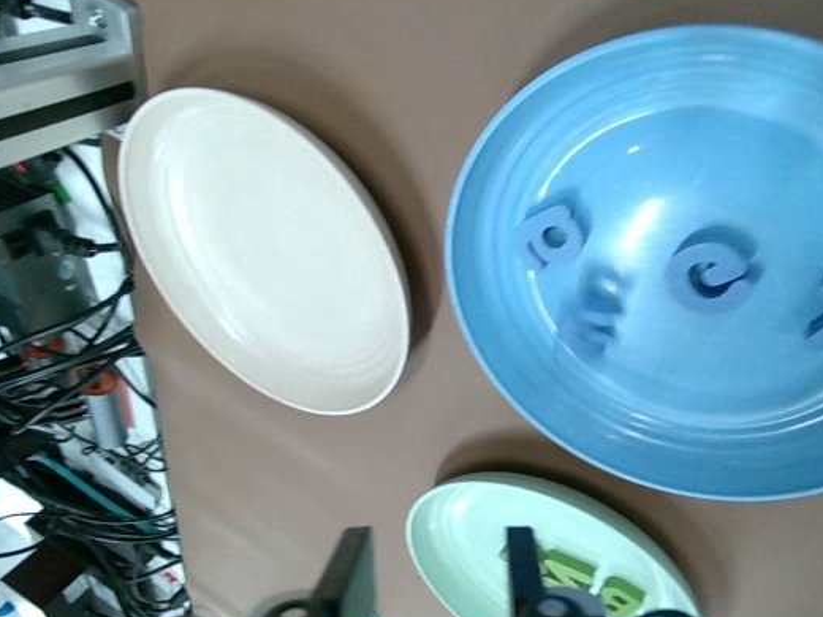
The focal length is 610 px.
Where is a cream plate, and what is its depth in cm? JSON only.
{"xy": [265, 246], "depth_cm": 34.0}
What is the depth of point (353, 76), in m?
0.259
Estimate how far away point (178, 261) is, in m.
0.374
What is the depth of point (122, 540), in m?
0.684
